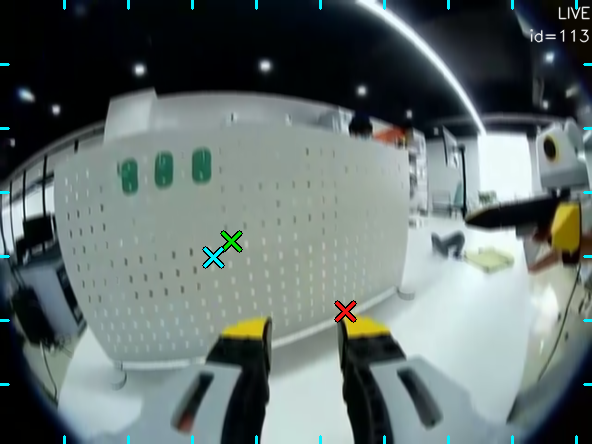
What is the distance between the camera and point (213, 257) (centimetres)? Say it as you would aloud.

twenty-four centimetres

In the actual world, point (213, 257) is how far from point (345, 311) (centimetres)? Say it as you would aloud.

twenty-nine centimetres

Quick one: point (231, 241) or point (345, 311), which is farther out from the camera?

point (345, 311)

